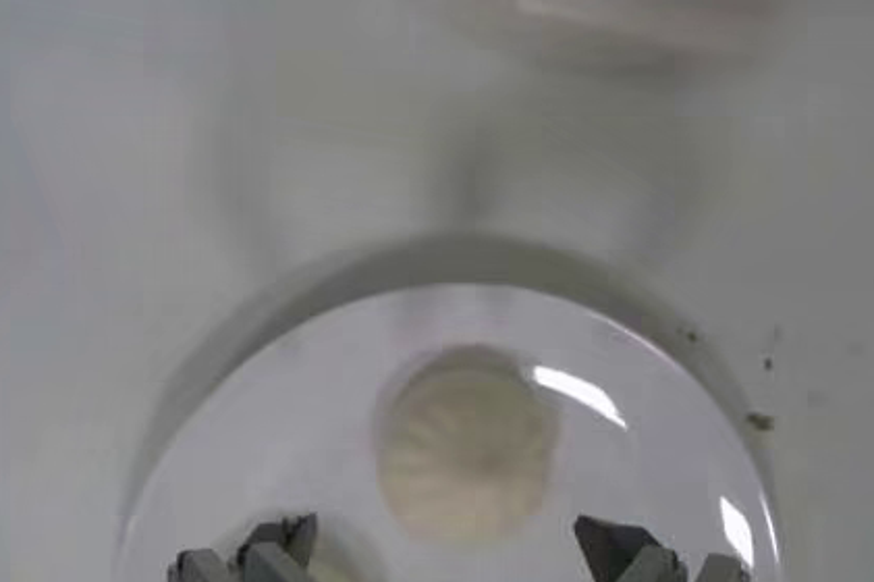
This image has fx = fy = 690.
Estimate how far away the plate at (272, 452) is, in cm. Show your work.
Physical span ≈ 29.4 cm
Edges: (131, 517), (770, 514)
Span in pixels = √((770 - 131)² + (517 - 514)²) = 639 px
Distance from the camera = focal length · physical span / span in pixels = 690 · 29.4 / 639 = 31.7 cm
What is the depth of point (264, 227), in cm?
31.8
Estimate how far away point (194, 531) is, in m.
0.303
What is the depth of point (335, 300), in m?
0.323
